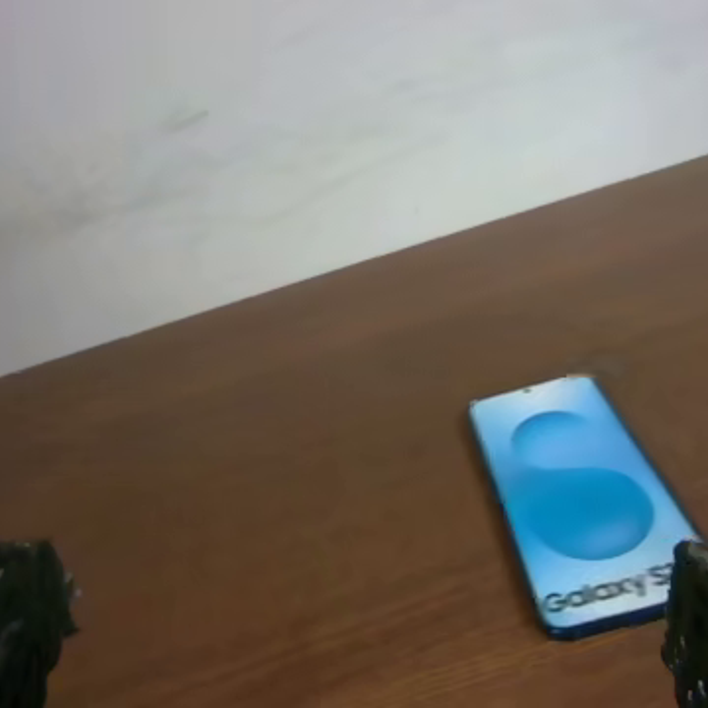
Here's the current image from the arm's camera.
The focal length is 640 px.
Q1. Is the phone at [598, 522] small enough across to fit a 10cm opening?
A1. yes

